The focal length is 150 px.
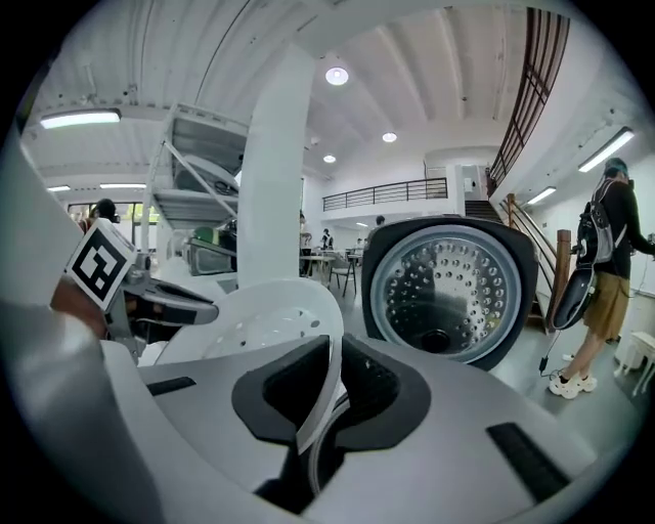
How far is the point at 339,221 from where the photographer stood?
22.126 feet

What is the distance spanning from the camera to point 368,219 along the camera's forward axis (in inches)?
238.44

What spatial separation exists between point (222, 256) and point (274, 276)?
0.333 meters

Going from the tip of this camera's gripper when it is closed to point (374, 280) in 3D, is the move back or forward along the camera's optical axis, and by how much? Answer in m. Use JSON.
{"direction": "forward", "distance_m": 0.133}

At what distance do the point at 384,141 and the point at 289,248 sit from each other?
6.555 metres

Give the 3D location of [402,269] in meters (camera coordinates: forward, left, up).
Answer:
(0.221, -0.101, -0.013)

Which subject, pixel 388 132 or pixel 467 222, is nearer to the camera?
pixel 467 222

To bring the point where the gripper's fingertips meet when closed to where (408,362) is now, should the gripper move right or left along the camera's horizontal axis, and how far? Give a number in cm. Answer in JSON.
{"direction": "right", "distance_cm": 4.4}

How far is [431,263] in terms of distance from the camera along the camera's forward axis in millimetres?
199

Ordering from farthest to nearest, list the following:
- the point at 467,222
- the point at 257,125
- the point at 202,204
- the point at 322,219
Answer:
the point at 322,219 → the point at 202,204 → the point at 257,125 → the point at 467,222

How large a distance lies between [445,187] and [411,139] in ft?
6.966

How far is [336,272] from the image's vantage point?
2837mm

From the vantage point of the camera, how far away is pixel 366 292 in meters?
0.247

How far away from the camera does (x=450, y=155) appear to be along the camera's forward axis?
3961mm

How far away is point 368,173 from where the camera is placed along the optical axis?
5.634 meters

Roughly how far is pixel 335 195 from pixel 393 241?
7083mm

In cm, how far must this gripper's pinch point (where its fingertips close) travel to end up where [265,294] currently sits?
11.2

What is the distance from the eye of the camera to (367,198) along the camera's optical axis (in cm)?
593.1

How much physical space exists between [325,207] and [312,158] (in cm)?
227.6

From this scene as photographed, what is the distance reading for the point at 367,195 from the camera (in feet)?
19.351

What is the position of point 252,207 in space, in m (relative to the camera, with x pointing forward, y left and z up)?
(0.583, 0.349, 0.225)

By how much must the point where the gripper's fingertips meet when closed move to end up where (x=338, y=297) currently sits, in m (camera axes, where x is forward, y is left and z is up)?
(2.635, -0.057, -0.607)

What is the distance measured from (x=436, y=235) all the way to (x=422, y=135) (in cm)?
658.4

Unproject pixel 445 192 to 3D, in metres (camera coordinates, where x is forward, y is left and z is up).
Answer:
(4.308, -3.703, 2.289)

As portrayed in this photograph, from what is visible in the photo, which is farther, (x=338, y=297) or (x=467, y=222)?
(x=338, y=297)

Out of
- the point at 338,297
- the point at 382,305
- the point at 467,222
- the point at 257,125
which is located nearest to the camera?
the point at 467,222

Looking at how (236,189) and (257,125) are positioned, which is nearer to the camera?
(257,125)
